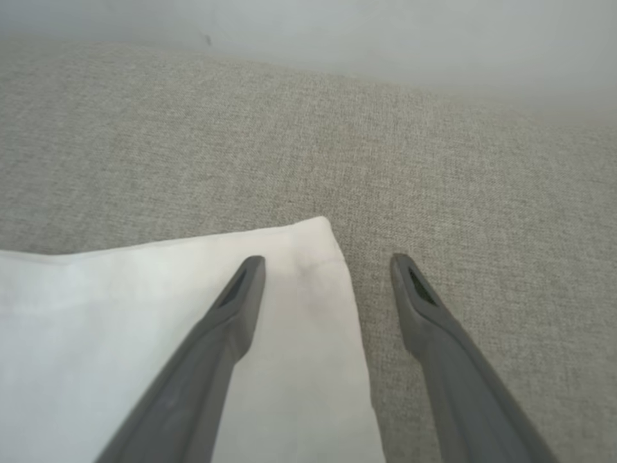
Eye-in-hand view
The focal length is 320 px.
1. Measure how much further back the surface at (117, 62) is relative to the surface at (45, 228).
The gap is 0.05 m.
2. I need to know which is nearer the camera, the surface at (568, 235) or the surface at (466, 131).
The surface at (568, 235) is closest.
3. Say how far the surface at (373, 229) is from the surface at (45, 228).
Close to 0.11 m.
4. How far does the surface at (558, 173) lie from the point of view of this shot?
Looks like 0.12 m.
